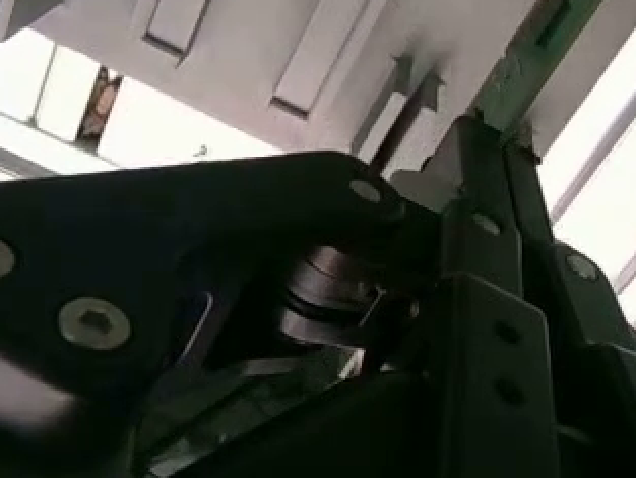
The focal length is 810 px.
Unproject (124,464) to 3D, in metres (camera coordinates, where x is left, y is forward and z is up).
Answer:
(0.018, 0.078, -0.021)

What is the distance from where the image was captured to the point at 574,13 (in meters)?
0.154

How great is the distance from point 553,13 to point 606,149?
0.123 metres

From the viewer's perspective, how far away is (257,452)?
0.075 m

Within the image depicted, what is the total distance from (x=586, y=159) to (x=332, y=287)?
18.7 centimetres

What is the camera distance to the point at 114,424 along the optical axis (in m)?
0.075

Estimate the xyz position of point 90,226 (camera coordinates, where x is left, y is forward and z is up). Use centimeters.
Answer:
(2.4, 8.9, 0.1)

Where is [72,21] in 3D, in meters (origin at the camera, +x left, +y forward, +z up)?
(0.077, 0.267, 0.069)

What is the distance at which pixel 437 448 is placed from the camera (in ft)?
0.246

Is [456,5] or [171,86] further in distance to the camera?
[171,86]

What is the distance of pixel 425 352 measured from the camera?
0.094m

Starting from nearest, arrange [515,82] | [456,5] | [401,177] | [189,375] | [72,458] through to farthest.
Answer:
[72,458] < [189,375] < [401,177] < [515,82] < [456,5]

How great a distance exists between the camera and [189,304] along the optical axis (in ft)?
0.329

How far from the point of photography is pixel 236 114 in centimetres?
27.6

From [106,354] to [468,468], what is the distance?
0.034 metres

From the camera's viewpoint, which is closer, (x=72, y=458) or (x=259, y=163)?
(x=72, y=458)

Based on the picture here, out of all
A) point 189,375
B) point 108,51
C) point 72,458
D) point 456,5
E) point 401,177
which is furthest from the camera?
point 108,51

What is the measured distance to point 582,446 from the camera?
91mm

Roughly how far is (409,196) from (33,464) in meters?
0.077

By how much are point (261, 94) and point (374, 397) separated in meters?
0.197

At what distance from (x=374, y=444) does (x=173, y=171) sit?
0.043 m

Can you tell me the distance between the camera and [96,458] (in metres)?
0.077

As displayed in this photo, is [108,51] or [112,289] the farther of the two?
[108,51]
